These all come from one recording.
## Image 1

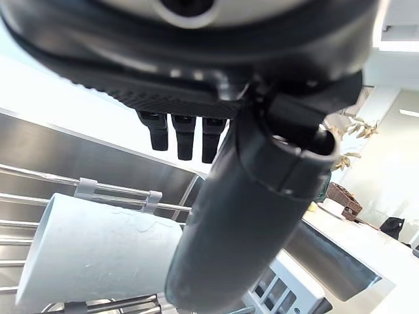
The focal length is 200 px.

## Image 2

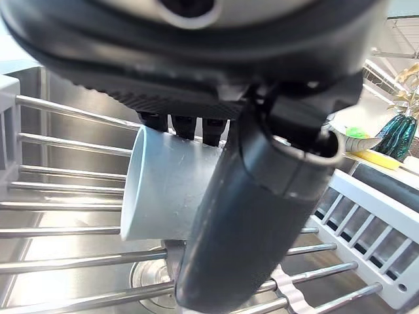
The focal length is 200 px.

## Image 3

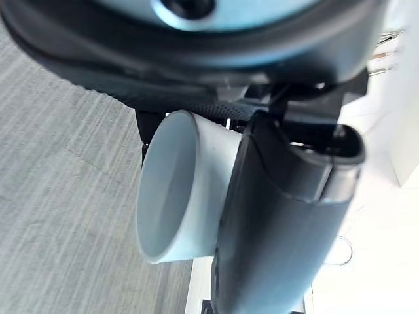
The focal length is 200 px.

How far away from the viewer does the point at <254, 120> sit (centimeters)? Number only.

6.8

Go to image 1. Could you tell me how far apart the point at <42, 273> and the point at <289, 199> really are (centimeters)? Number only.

17.1

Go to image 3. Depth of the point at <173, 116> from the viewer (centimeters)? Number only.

11.9

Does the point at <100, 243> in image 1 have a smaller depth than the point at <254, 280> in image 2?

no

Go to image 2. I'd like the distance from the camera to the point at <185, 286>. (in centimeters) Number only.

8.6

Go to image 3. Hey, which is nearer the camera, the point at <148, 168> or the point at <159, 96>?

point at <159, 96>

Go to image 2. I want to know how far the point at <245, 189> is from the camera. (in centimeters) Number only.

6.2

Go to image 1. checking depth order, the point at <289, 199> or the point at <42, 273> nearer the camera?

point at <289, 199>

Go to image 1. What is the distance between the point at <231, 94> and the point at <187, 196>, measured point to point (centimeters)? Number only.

36.8

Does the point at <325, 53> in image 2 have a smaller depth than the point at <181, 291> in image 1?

yes

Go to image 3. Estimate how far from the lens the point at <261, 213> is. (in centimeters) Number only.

6.5

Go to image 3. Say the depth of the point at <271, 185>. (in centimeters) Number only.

6.1

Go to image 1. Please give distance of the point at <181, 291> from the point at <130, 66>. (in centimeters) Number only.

10.9

